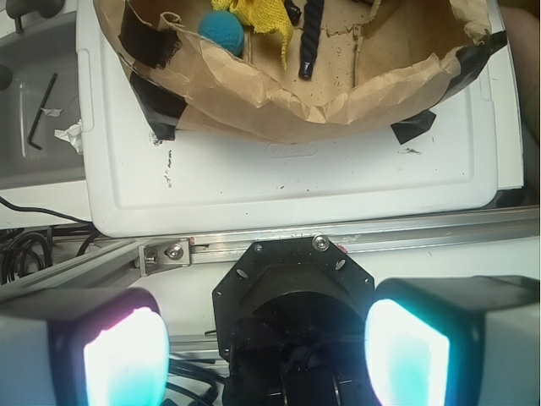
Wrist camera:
### Not the pixel distance, the real one: how far is the spot at (487, 103) from the spot at (458, 157)? (in mm) Return JSON.
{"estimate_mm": 68}

### distance from the spot at (193, 330) to the spot at (497, 85)? (in mm) Return JSON.
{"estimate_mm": 400}

### For this image, determine the depth of the spot at (497, 85). (in mm) Return JSON.
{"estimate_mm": 265}

### From this vantage point, how far off is the spot at (458, 157)? (in mm) Return JSON.
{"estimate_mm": 264}

